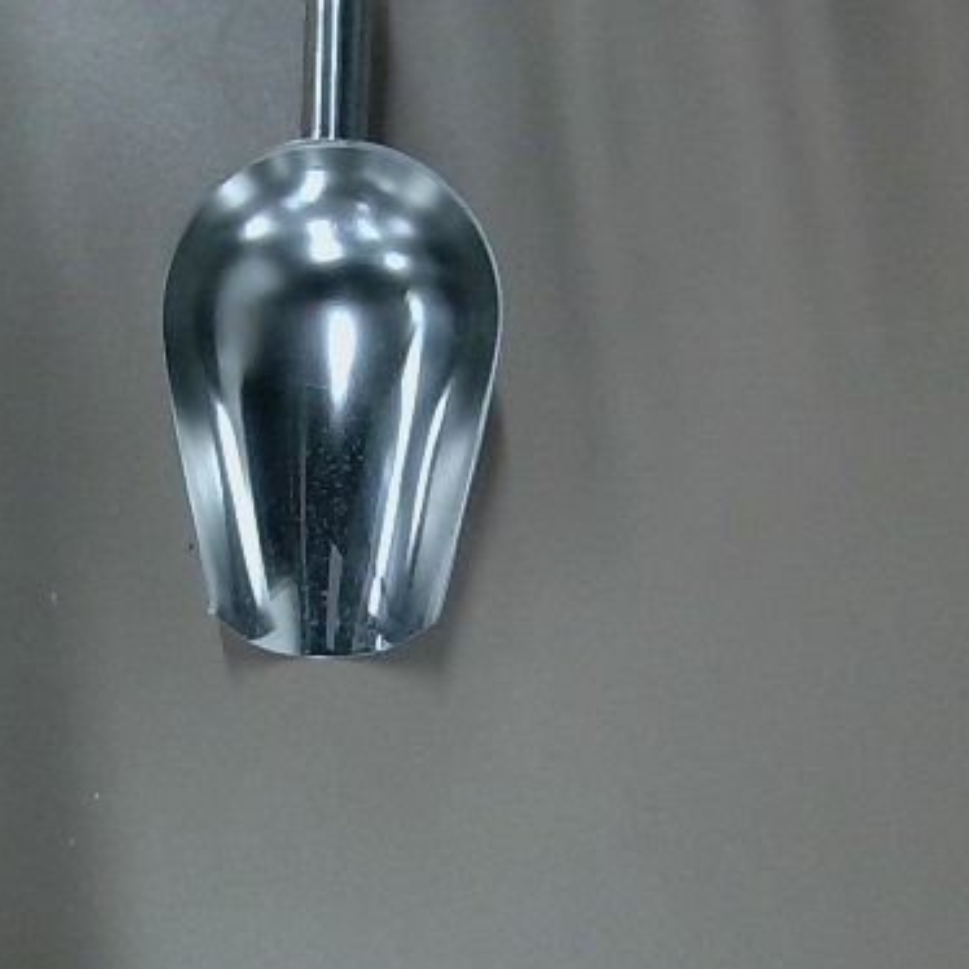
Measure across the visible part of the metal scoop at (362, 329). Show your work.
True size: about 9.5 cm
Edges: (164, 329), (501, 329)
Apparent size = 501 - 164 = 337 px
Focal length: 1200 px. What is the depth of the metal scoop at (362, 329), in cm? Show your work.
Distance = focal length * true size / apparent size = 1200 * 9.5 / 337 = 33.8 cm
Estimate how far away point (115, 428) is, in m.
0.376
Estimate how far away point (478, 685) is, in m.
0.374
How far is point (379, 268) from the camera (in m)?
0.334
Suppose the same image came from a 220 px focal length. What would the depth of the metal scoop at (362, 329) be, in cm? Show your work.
Distance = focal length * true size / apparent size = 220 * 9.5 / 337 = 6.2 cm
